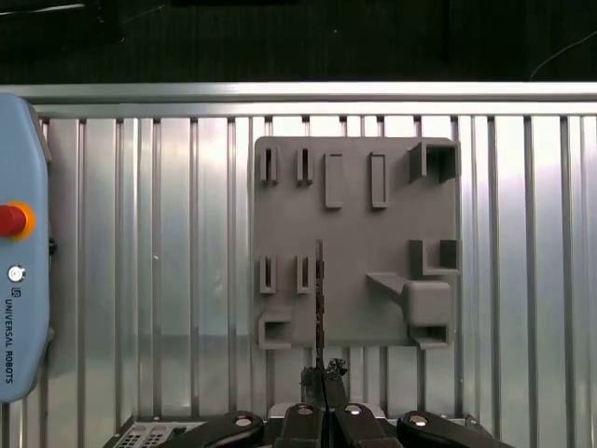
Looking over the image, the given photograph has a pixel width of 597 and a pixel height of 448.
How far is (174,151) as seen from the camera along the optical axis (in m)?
0.389

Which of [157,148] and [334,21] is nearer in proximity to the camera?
[157,148]

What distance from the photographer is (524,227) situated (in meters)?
0.390

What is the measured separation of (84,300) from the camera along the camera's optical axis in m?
0.385

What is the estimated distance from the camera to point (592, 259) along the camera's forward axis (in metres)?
0.390

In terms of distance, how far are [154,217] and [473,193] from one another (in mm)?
338

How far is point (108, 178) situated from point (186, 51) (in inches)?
38.53

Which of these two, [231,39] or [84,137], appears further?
[231,39]

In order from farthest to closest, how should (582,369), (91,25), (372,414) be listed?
(91,25), (582,369), (372,414)

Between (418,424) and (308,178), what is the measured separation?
275mm

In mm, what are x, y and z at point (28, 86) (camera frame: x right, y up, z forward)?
(-286, 152, 389)

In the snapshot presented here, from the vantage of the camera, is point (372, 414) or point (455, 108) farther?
point (455, 108)

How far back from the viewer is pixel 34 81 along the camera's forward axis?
1.192 metres

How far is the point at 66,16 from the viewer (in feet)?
3.746

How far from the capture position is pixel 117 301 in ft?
1.262

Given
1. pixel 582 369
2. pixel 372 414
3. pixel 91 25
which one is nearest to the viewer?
pixel 372 414

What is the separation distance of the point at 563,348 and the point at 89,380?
0.501 m

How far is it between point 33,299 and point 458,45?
1.362 metres

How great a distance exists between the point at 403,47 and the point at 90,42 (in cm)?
102.5

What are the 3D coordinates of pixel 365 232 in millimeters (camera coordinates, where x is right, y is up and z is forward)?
(70, -4, 381)

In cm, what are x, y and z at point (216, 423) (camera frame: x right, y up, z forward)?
(-2.3, -5.6, 10.7)

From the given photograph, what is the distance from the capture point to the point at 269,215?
0.382 meters

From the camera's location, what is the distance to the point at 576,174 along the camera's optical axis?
0.392m
